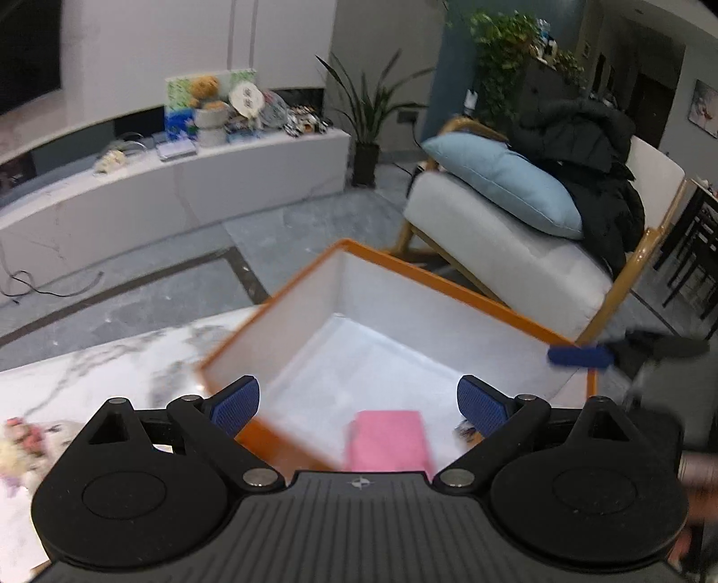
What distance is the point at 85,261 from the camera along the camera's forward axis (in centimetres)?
93.9

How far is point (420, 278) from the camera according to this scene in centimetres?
33.0

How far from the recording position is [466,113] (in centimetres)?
185.0

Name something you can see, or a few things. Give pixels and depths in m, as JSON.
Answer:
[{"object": "marble table", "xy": [112, 363], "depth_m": 0.310}, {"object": "armchair", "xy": [516, 251], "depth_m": 0.665}, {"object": "light blue cushion", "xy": [507, 184], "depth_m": 0.637}, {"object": "dark coat", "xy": [597, 157], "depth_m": 0.591}, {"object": "long white cabinet", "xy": [180, 180], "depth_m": 1.041}]

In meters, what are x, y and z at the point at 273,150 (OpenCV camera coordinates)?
(-0.347, -0.601, 1.210)

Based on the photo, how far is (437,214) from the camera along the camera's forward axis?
2.734 ft

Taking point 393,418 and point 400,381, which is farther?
point 400,381

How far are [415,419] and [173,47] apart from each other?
144.3 centimetres

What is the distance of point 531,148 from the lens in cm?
67.5

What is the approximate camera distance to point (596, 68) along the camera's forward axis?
104.87 inches

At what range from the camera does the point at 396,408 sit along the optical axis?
0.332m

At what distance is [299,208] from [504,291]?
986mm

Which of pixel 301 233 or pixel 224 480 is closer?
pixel 224 480

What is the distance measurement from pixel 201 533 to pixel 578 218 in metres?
0.784

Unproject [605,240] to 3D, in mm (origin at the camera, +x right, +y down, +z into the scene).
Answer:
(548, -135, 594)

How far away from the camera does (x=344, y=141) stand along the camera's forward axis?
1.388m

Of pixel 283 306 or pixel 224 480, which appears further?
pixel 283 306

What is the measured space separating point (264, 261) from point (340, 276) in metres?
0.815
